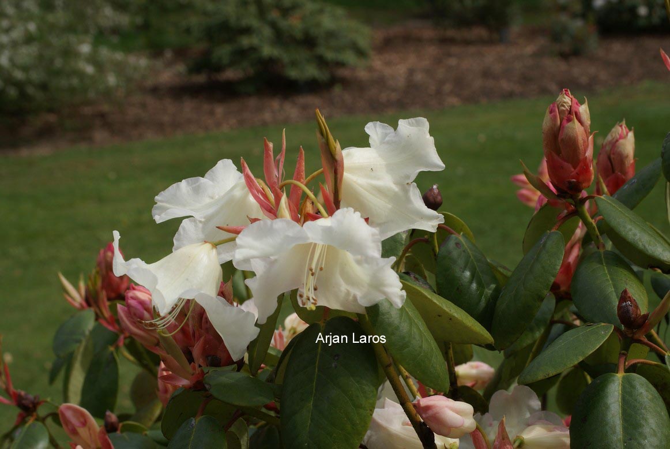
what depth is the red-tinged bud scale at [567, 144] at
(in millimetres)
651
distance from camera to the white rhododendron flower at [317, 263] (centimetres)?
58.2
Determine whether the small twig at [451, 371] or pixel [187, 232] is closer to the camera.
pixel [187, 232]
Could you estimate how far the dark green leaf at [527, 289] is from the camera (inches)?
24.6
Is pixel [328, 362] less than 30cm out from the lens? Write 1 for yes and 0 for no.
0
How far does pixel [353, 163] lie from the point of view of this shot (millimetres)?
599
